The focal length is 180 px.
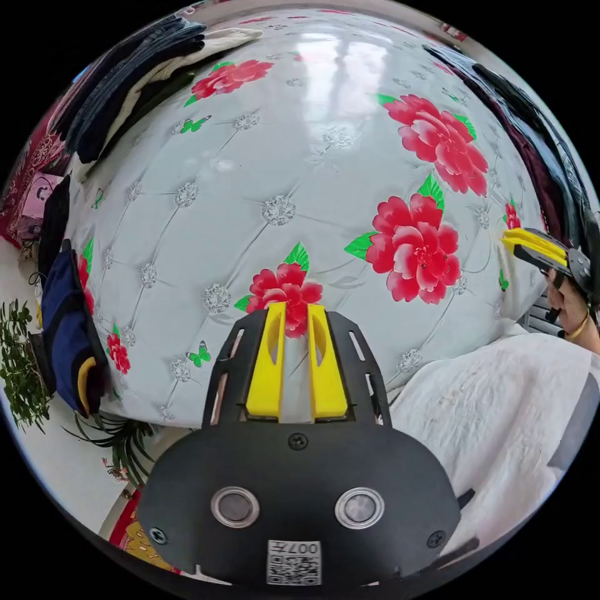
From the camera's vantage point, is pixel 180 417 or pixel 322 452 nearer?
pixel 322 452

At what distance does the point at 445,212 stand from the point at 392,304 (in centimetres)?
14.9

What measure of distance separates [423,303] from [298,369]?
172mm

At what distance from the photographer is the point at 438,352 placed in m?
0.196

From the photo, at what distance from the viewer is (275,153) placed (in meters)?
0.159

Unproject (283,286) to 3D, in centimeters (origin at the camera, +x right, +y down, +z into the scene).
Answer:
(-2.2, -1.9, 18.7)

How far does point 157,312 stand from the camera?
193 mm

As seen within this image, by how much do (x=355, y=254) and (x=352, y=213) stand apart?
0.046 m

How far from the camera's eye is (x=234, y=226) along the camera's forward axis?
0.176m

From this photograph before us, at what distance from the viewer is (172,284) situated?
0.614 ft

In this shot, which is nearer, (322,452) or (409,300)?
(322,452)

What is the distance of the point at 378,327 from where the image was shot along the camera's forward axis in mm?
192

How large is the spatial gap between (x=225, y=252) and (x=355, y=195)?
6.24 inches

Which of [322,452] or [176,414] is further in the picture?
[176,414]

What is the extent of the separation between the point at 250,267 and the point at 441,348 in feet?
0.880

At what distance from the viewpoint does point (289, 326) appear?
0.634 feet

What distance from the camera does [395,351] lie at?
0.197 metres

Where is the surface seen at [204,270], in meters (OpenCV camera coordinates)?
(-0.115, -0.039, 0.185)

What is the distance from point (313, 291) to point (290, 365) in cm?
9.0

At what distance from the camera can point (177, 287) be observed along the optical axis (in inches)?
7.39

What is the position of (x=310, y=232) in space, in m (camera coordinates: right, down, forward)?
(0.007, -0.076, 0.177)
